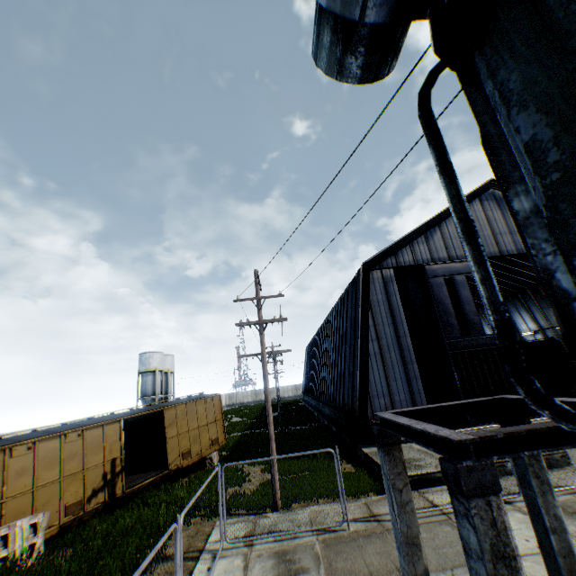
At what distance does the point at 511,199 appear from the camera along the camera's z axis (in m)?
1.17

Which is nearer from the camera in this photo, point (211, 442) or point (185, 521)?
point (185, 521)

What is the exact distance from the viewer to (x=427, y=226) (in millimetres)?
21453

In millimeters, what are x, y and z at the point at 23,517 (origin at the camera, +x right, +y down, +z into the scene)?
(-9050, 7847, 9867)

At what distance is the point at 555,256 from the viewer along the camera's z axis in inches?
41.6

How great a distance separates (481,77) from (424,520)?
10.9 metres

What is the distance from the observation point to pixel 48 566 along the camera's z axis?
8.46 m

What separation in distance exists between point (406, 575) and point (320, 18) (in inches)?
258

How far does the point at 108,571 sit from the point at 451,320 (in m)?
20.0

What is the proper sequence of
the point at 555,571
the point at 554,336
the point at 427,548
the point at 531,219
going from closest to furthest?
the point at 531,219, the point at 555,571, the point at 427,548, the point at 554,336

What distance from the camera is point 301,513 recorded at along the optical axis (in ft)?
32.8

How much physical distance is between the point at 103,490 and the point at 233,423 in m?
27.5

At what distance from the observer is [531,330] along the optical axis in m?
34.8

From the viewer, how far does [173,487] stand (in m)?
14.1

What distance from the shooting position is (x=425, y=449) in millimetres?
13805

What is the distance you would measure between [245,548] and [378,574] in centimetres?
384

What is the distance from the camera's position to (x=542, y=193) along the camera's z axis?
4.80 feet

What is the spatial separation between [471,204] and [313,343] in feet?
105

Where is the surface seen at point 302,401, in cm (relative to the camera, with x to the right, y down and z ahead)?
(300, 2299, 5816)

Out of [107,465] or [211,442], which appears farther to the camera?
[211,442]

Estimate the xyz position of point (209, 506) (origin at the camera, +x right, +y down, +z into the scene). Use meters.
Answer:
(-3.18, 8.82, 11.64)

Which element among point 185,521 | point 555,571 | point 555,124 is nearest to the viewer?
point 555,124

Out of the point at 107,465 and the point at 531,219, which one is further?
the point at 107,465
